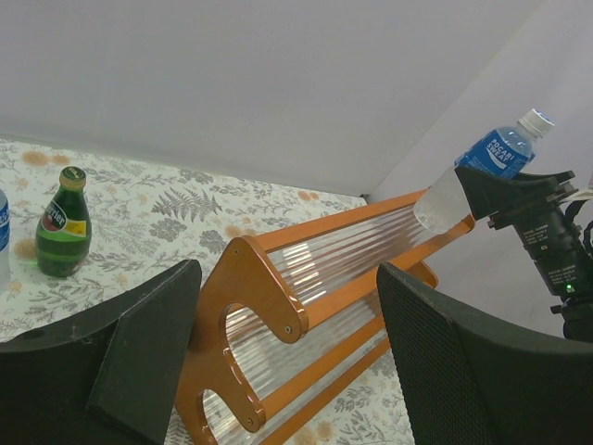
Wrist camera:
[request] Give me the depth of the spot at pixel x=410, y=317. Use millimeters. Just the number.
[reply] 107
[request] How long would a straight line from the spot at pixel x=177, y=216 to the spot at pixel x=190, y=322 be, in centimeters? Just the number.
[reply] 61.5
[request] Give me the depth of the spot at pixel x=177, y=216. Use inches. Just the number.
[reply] 28.6
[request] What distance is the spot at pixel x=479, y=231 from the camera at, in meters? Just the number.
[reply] 0.892
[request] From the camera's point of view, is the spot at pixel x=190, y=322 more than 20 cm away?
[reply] No
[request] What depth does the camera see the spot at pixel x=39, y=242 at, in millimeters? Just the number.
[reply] 481
